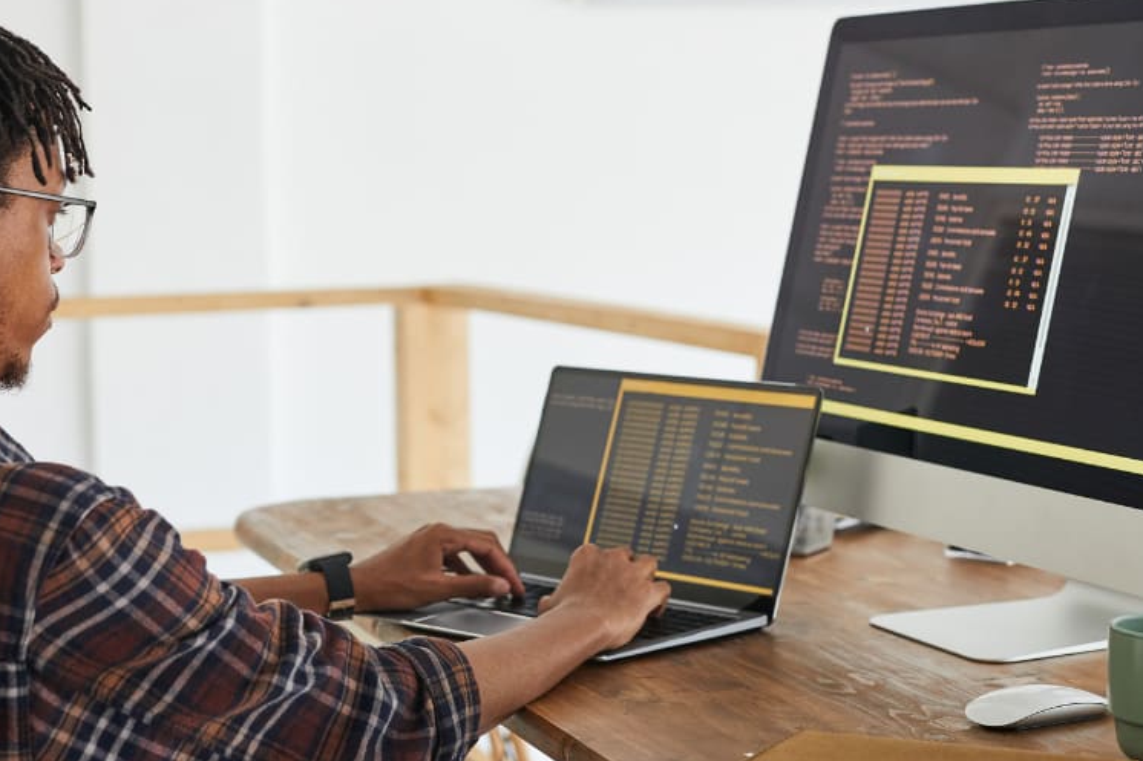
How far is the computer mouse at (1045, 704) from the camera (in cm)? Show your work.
Endpoints: (963, 714), (1106, 698)
Real span ≈ 8.6 cm
Apparent span = √((1106 − 963)² + (714 − 698)²) = 144 px
Focal length ≈ 1750 px
Depth = focal length × real span ÷ apparent span = 1750 × 8.6 ÷ 144 = 104.5 cm
